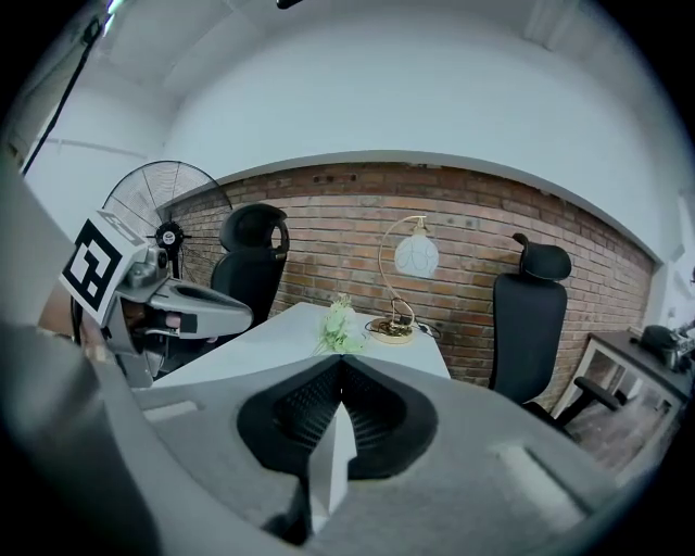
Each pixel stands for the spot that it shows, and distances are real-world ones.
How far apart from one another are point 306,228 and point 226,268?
522 millimetres

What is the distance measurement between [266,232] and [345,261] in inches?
14.56

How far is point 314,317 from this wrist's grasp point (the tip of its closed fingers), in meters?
0.560

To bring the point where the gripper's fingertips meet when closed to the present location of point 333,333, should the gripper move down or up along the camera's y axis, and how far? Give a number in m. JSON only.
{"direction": "down", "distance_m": 0.105}

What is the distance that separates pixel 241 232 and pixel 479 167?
0.913 metres

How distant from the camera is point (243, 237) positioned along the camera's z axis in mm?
459

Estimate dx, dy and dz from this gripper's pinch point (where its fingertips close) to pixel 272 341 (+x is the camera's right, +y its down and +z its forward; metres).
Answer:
(-0.214, 0.142, 0.339)

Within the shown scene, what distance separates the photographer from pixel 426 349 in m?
0.467

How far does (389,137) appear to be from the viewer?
515 mm

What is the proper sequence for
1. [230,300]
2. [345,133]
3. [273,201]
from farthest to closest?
[273,201] → [345,133] → [230,300]

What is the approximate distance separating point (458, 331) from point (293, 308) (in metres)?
0.767

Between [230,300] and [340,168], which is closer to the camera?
[230,300]

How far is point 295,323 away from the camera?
1.901 feet

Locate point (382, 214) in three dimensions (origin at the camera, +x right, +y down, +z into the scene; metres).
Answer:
(0.161, -0.273, 0.697)

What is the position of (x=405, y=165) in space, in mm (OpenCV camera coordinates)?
(264, -494, 635)

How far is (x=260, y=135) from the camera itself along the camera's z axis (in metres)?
0.669

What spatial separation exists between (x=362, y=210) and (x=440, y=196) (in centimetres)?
35.3

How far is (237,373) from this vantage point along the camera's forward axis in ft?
0.973

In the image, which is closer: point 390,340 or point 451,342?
point 390,340

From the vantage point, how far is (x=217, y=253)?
103.5 centimetres

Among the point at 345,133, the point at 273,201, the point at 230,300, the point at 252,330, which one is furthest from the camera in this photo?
the point at 273,201

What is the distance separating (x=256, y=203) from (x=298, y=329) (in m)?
0.425

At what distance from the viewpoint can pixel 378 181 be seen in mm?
681

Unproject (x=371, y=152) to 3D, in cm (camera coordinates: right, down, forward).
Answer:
(10.0, -48.7, 55.8)

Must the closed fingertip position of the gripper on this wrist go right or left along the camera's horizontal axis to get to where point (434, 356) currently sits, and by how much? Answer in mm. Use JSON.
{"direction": "right", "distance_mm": 268}

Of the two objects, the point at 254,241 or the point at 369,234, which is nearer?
the point at 254,241

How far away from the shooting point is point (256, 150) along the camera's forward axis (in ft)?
2.246
